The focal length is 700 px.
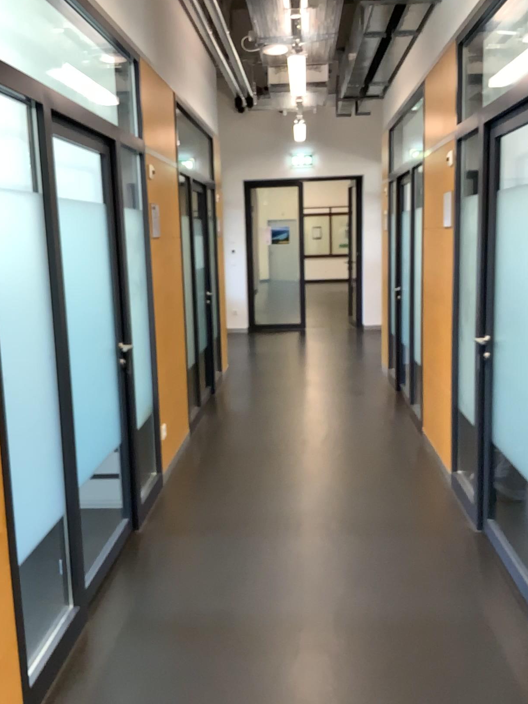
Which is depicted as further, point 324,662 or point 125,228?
point 125,228

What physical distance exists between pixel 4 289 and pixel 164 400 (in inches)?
104

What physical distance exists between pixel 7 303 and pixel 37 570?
0.93 meters

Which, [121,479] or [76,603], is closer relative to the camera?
[76,603]

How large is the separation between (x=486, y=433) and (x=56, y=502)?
7.44 ft

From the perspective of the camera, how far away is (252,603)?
3.01m

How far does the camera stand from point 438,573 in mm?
3220

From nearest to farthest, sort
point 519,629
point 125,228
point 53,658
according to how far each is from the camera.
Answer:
point 53,658, point 519,629, point 125,228

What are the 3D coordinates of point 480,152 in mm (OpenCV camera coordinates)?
(1145, -1052, 3680)

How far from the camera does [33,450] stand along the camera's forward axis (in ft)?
7.90

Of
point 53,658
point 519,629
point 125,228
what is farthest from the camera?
point 125,228

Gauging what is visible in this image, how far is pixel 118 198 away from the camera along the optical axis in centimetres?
352

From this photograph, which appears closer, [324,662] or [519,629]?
[324,662]

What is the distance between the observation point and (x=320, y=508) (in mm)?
4006

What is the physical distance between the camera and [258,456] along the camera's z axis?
16.3 ft

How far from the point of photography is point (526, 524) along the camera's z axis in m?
3.31

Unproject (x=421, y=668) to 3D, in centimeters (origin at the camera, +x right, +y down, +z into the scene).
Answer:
(57, 113, 254)

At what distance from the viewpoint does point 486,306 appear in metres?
3.74

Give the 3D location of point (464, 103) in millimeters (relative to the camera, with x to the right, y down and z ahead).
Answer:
(1039, -1286, 3604)

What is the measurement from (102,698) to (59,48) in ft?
12.2

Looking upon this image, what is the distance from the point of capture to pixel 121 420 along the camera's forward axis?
3.72 metres

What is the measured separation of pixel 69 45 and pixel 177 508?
2.96 meters

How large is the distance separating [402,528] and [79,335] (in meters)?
2.03
